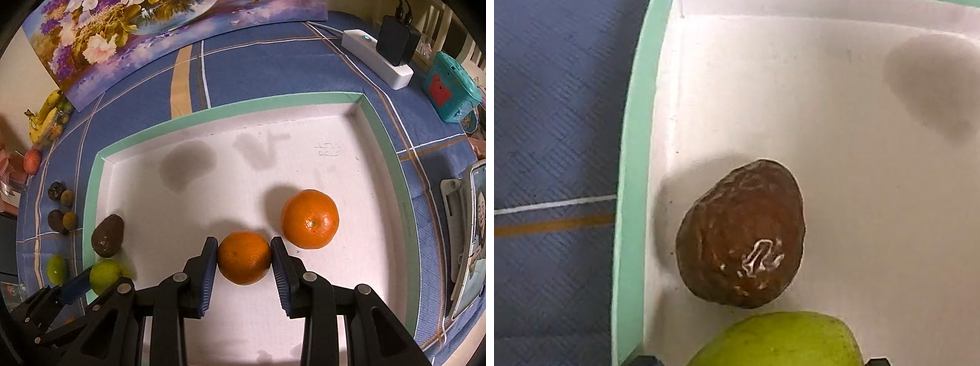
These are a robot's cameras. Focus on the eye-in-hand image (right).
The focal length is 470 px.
Prompt: Looking at the picture, what's the actual width of the dark brown avocado seen at (740,231)?
(A) 0.7 centimetres (B) 1.6 centimetres (C) 0.4 centimetres (D) 3.2 centimetres
Response: D

Prompt: How far does the camera sit from the white tray seen at (641,132)?
(A) 12.8 centimetres (B) 8.4 centimetres (C) 19.5 centimetres
Response: A

